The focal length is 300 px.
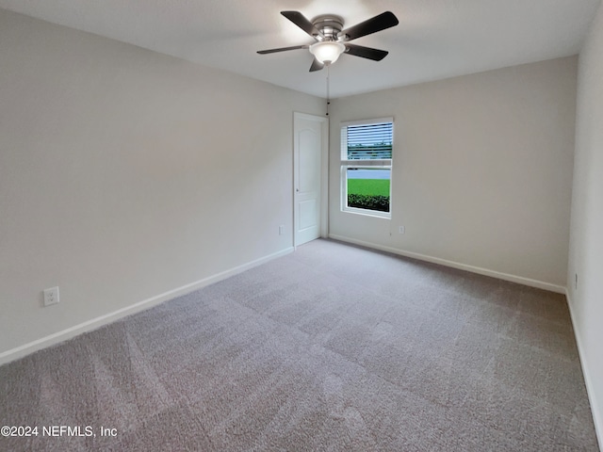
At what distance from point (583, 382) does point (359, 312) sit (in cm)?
155

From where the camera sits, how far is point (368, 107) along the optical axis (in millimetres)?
4488

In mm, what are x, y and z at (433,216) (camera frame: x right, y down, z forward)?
(1781, -133, 4055)

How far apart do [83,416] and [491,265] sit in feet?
13.3

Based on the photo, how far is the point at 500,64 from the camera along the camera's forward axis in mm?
3145

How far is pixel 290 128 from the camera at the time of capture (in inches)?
171

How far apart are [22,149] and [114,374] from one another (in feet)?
5.57

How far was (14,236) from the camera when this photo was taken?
7.04ft

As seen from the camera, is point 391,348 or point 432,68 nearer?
point 391,348

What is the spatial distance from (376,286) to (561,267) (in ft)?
6.26

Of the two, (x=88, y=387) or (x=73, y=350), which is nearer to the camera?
(x=88, y=387)

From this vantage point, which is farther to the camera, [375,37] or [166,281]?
[166,281]

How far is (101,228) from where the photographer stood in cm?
257

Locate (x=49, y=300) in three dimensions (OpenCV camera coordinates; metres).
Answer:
(-1.96, 0.58, 2.35)

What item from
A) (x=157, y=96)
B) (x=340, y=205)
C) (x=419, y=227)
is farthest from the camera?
(x=340, y=205)

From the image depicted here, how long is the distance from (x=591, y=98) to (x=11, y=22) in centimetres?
403

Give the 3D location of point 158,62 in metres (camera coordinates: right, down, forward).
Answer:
(-1.33, -1.53, 2.81)

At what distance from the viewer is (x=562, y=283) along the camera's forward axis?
3170mm

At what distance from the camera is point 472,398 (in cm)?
180

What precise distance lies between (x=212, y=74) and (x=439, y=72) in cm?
255

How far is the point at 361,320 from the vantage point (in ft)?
8.77

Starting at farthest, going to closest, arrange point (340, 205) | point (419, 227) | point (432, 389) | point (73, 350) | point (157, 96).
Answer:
point (340, 205), point (419, 227), point (157, 96), point (73, 350), point (432, 389)

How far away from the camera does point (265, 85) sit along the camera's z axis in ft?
12.6
